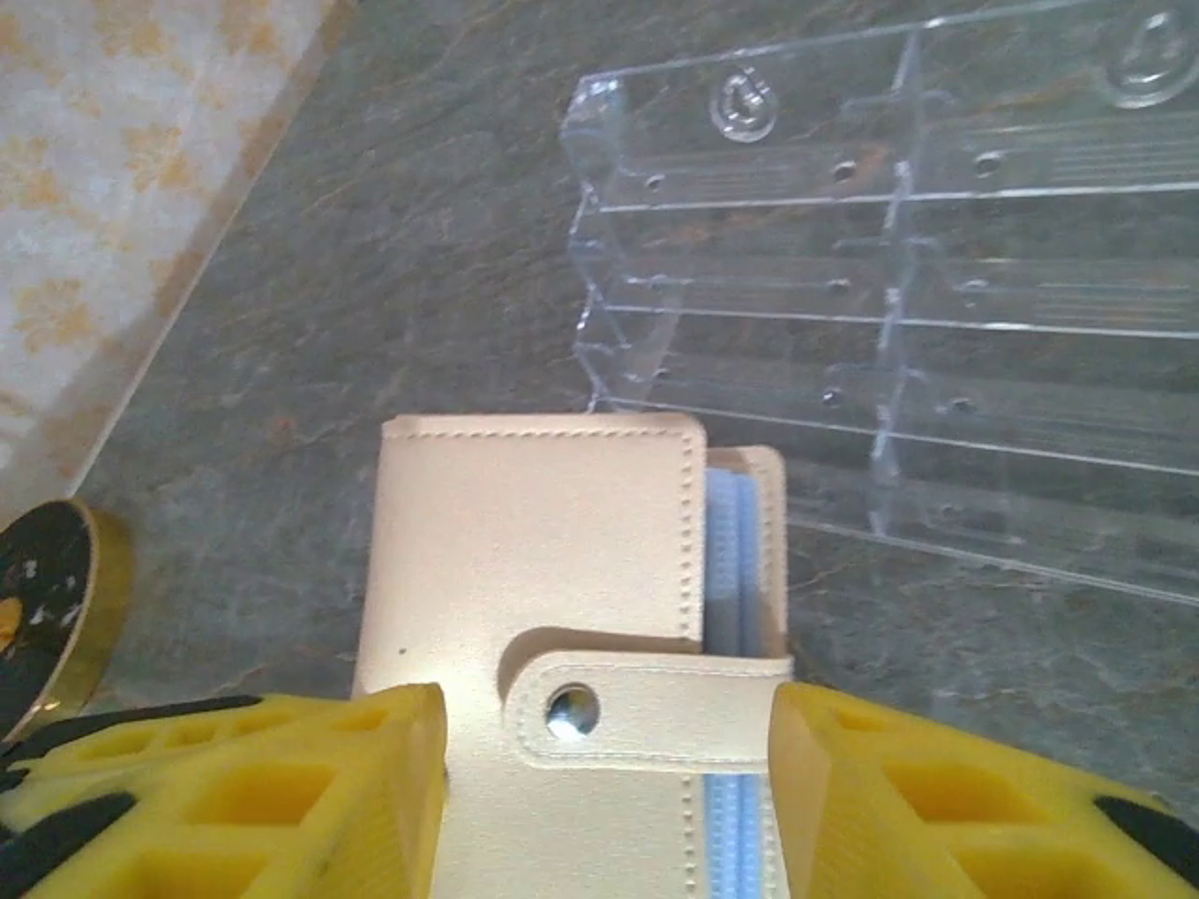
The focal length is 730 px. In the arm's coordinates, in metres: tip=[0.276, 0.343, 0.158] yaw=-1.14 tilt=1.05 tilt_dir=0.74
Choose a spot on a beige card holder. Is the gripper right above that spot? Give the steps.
Beige card holder: at (538, 547)
Going straight down, the gripper lands at: (726, 753)
Offset right in the image ≈ -0.024 m
Offset up in the image ≈ 0.034 m
Image right, in the arm's axes = (cos(yaw), sin(yaw)) = (cos(-1.14), sin(-1.14)) = (0.418, -0.909)
Image up, in the arm's axes = (-sin(yaw), cos(yaw)) = (0.909, 0.418)
Move = offset right × image right + offset up × image up = -0.024 × (0.418, -0.909) + 0.034 × (0.909, 0.418) = (0.021, 0.036) m
Target = tip + move = (0.276, 0.343) + (0.021, 0.036) = (0.297, 0.379) m
Distance to move = √(0.021² + 0.036²) = 0.042 m
Lined up (within 0.02 m)? 0.042 ≥ 0.02, so no
